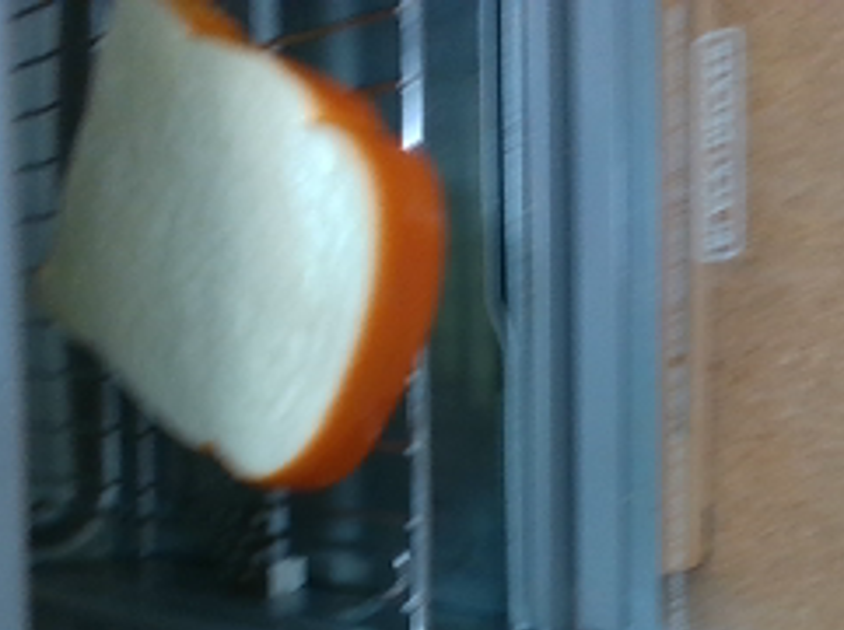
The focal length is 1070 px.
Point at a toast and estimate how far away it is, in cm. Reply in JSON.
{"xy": [229, 229], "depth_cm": 26.7}
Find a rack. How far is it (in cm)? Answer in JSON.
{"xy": [229, 526], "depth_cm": 36.7}
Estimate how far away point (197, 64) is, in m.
0.27
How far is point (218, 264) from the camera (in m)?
0.27
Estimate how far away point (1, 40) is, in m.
0.20
